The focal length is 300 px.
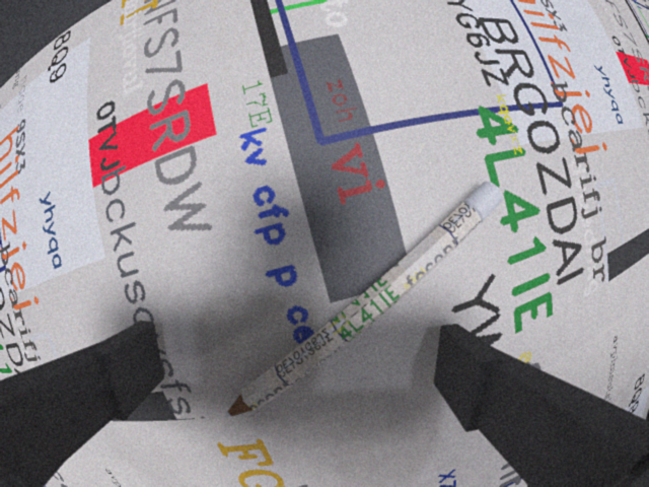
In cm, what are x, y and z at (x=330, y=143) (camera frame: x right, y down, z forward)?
(0.2, -3.6, 10.5)

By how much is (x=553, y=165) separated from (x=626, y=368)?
0.155 m

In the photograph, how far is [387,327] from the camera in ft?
0.357

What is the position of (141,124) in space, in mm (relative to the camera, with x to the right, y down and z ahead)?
(-77, -50, 103)

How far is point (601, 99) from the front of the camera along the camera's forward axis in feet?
0.345

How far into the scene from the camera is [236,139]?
10.4 centimetres

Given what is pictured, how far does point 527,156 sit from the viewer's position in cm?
10.6

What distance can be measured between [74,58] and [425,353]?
0.748 ft

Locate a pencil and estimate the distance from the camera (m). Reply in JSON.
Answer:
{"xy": [371, 301], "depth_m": 0.098}

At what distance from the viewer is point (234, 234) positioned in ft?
0.348

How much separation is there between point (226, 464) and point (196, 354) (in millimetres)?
61

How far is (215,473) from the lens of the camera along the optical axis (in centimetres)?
11.2

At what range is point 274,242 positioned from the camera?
10.7 centimetres

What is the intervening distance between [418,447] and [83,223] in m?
0.185

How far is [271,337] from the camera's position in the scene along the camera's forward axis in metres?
0.108
